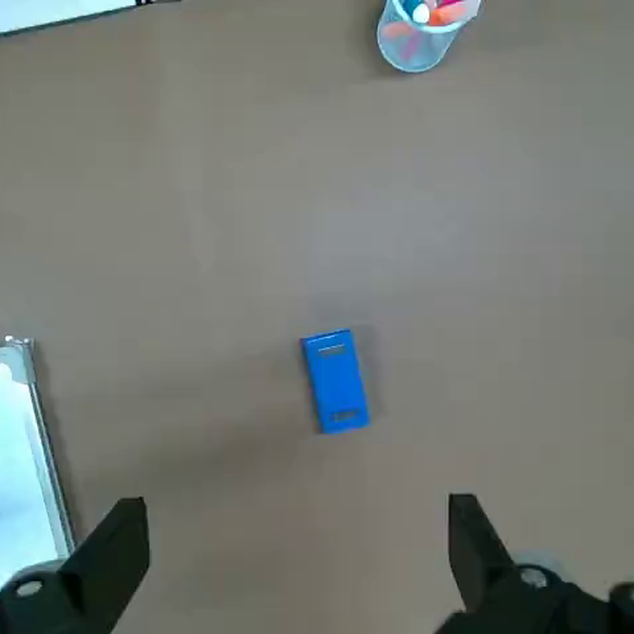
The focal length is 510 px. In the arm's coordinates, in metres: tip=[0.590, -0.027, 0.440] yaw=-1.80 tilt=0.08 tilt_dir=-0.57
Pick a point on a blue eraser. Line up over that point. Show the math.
Blue eraser: at (330, 350)
Where the gripper would land: (314, 356)
Offset right in the picture ≈ 0.018 m
Offset up in the picture ≈ 0.005 m
Picture right, in the arm's axes = (cos(yaw), sin(yaw)) = (cos(-1.80), sin(-1.80)) = (-0.227, -0.974)
Picture up, in the arm's axes = (-sin(yaw), cos(yaw)) = (0.974, -0.227)
Move = offset right × picture right + offset up × picture up = 0.018 × (-0.227, -0.974) + 0.005 × (0.974, -0.227) = (0.001, -0.019) m
Target = tip + move = (0.590, -0.027) + (0.001, -0.019) = (0.591, -0.046) m
Distance to move = √(0.001² + (-0.019)²) = 0.019 m
Lined up to begin with (within 0.02 m)? 0.019 < 0.02, so yes
